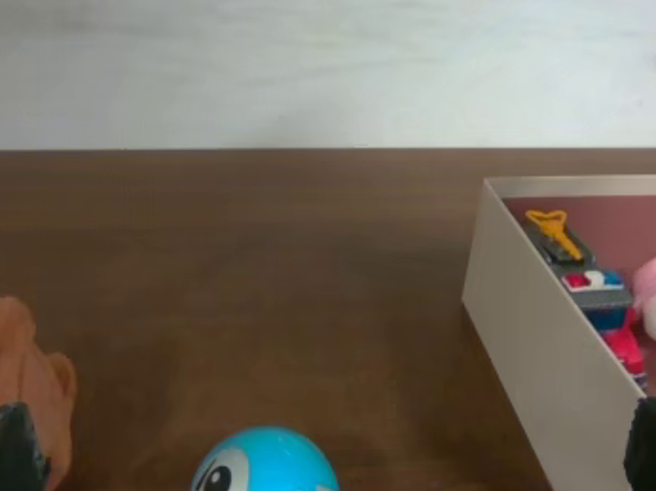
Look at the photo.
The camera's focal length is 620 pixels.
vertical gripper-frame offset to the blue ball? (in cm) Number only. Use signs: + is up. -11.1
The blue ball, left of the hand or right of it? left
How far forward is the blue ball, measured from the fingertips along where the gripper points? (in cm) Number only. 8.4
